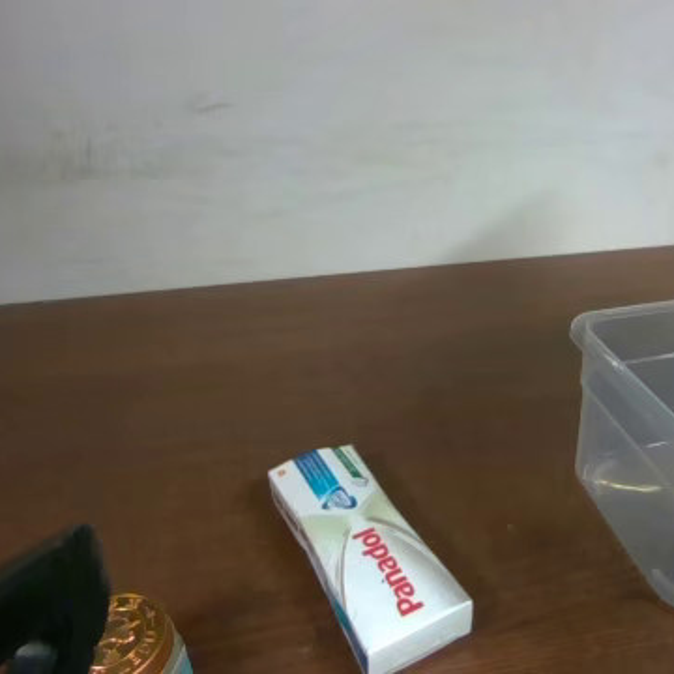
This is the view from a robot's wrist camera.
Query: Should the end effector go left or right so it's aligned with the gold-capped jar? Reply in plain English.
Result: Should be left.
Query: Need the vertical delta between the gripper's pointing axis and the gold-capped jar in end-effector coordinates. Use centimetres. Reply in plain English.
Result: Shift 11.7 centimeters down to line up.
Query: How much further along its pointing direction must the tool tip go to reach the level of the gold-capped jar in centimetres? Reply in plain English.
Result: Close to 7.0 centimeters.
